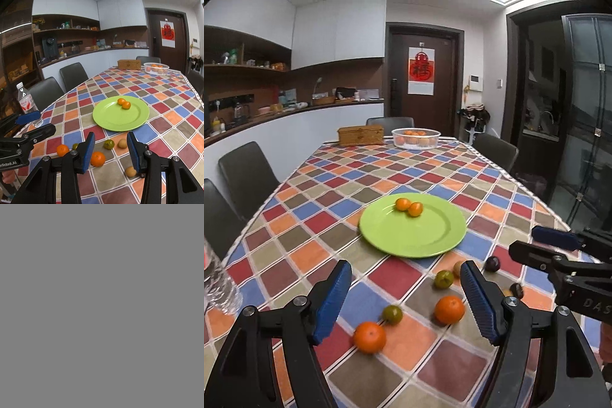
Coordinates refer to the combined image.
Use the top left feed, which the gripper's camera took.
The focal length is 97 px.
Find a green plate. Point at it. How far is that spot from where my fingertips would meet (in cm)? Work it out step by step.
Where the fingertips would meet: pixel (111, 134), depth ≈ 12.9 cm
Green plate: pixel (109, 119), depth ≈ 35.5 cm
Ahead = object depth − fingertip depth = 35.5 − 12.9 = 22.6 cm
Right of the fingertips ≈ -0.6 cm
Down from the fingertips ≈ 0.5 cm
Distance = √(ahead² + right² + down²) = √(22.6² + (-0.6)² + 0.5²) = 22.6 cm
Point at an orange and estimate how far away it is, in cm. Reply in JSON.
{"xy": [98, 158], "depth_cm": 20.5}
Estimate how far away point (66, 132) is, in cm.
32.5
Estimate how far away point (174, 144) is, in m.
0.231
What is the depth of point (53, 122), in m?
0.378
